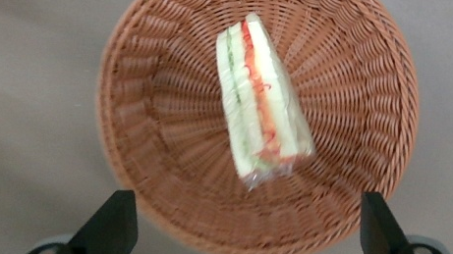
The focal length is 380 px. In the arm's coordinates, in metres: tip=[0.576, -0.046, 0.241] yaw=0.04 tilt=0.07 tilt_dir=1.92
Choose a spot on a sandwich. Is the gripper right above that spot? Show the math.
Sandwich: pixel (258, 94)
Spot straight below the gripper: (265, 131)
Error right in the image ~ -0.007 m
Error up in the image ~ 0.023 m
Image right, in the arm's axes = (cos(yaw), sin(yaw)) = (cos(0.04), sin(0.04)) = (0.999, 0.040)
Image up, in the arm's axes = (-sin(yaw), cos(yaw)) = (-0.040, 0.999)
Move = error right * image right + error up * image up = -0.007 * (0.999, 0.040) + 0.023 * (-0.040, 0.999) = (-0.008, 0.023) m
Target = tip + move = (0.576, -0.046) + (-0.008, 0.023) = (0.568, -0.023) m
Length of the move = sqrt((-0.008)**2 + 0.023**2) = 0.024 m
Lined up (within 0.02 m)? 0.024 >= 0.02, so no
